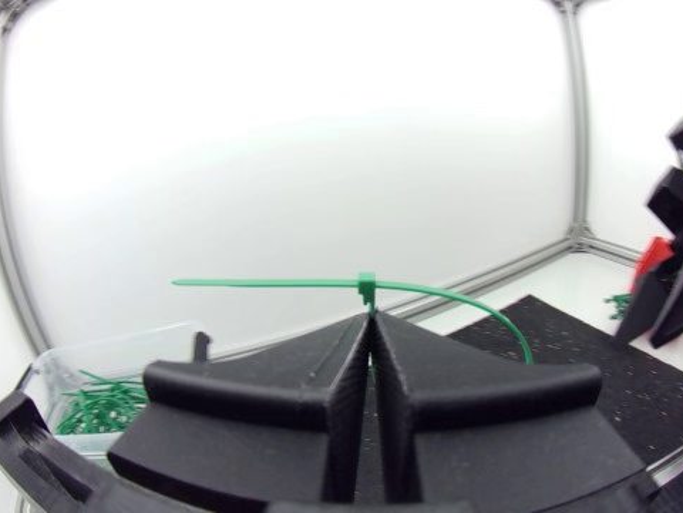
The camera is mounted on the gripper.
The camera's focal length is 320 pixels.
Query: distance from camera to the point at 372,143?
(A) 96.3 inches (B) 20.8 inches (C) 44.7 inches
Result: (B)
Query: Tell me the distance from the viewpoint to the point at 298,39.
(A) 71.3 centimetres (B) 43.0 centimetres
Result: (B)
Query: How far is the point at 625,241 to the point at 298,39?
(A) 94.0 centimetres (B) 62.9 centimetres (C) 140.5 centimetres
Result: (A)
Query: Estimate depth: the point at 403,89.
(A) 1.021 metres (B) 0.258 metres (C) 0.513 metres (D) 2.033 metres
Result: (C)
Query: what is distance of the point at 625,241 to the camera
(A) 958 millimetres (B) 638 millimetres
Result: (B)
